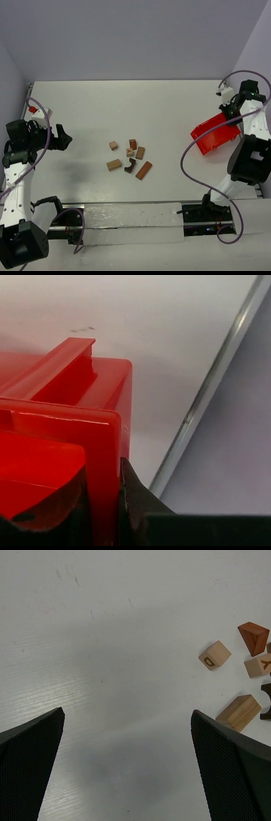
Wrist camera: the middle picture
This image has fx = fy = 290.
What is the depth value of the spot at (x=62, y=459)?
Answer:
roughly 19.3 centimetres
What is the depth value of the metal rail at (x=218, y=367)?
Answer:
roughly 28.1 centimetres
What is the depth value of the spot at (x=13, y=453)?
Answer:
roughly 19.8 centimetres
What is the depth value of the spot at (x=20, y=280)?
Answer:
roughly 21.2 centimetres
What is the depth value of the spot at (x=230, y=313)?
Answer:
roughly 25.8 centimetres
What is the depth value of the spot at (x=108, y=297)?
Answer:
roughly 23.0 centimetres
